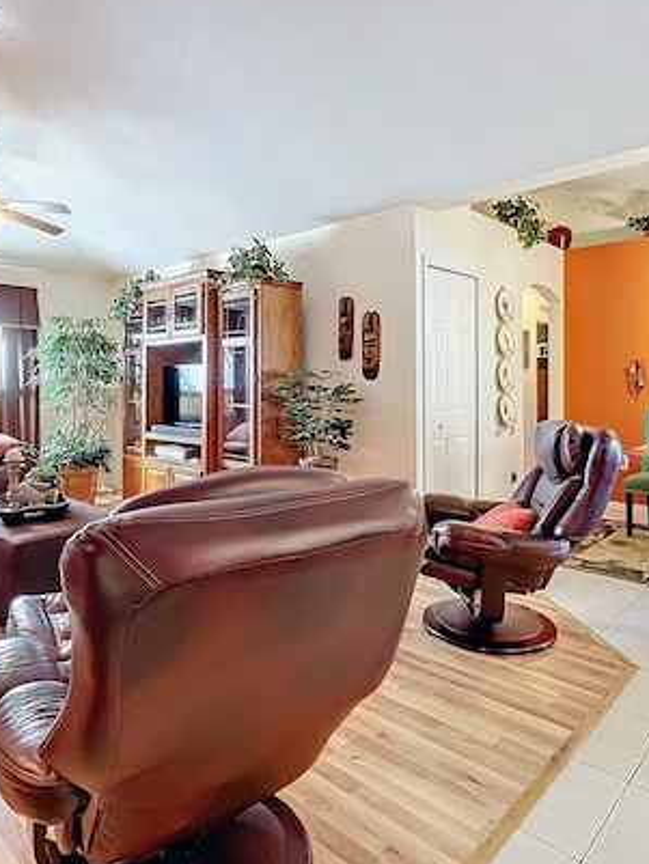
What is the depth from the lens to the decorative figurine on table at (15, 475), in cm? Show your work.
Opposite edges: (14, 446), (16, 507)
Actual span across the line of sight ≈ 34.9 cm
Apparent span = √((16 − 14)² + (507 − 446)²) = 61 px
Focal length ≈ 600 px
Depth = focal length × actual span ÷ apparent span = 600 × 34.9 ÷ 61 = 343.3 cm
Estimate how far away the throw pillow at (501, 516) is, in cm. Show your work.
Opposite edges: (474, 520), (533, 524)
Actual span across the line of sight ≈ 28.1 cm
Apparent span = √((533 − 474)² + (524 − 520)²) = 59 px
Depth = focal length × actual span ÷ apparent span = 600 × 28.1 ÷ 59 = 285.8 cm
